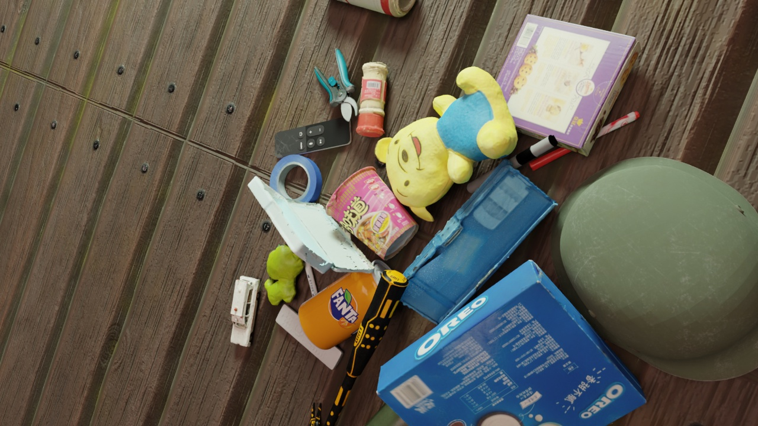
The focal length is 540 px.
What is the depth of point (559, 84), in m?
0.669
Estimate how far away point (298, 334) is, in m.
0.841
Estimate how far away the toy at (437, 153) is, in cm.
71.7
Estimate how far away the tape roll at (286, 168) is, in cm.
88.8
